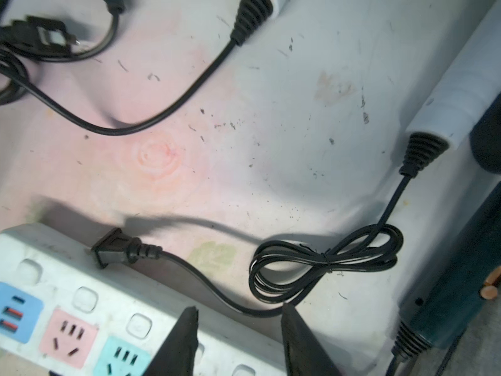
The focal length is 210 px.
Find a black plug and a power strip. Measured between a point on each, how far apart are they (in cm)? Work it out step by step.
Black plug: pixel (119, 248), depth ≈ 15.0 cm
Power strip: pixel (85, 320), depth ≈ 14.9 cm
Gap in the image plane ≈ 5.3 cm
Depth gap = 15.0 - 14.9 = 0.1 cm
Distance = √(gap in the image plane² + depth gap²) = √(5.3² + 0.1²) = 5.3 cm
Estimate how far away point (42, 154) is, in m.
0.169
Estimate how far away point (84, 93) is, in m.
0.165
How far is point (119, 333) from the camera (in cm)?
15.0
